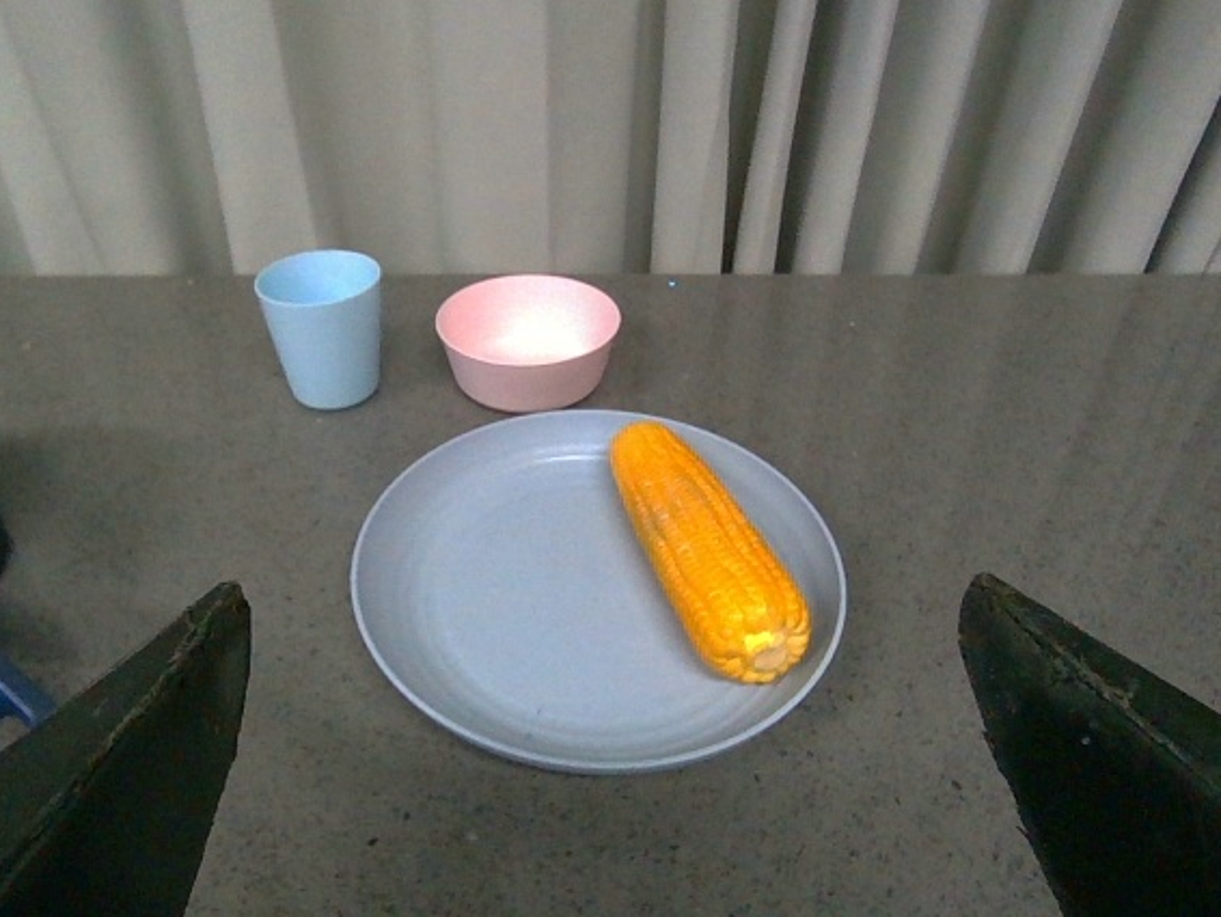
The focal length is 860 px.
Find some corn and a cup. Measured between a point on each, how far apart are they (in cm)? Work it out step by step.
Corn: pixel (708, 549), depth ≈ 37.2 cm
Cup: pixel (320, 329), depth ≈ 50.5 cm
Offset across the image ≈ 22.8 cm
Depth offset = 50.5 − 37.2 = 13.3 cm
Total distance = √(offset across the image² + depth offset²) = √(22.8² + 13.3²) = 26.4 cm
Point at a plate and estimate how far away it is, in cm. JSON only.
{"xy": [490, 596], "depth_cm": 40.7}
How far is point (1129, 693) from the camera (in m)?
0.076
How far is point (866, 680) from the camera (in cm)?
37.0
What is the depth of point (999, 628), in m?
0.092
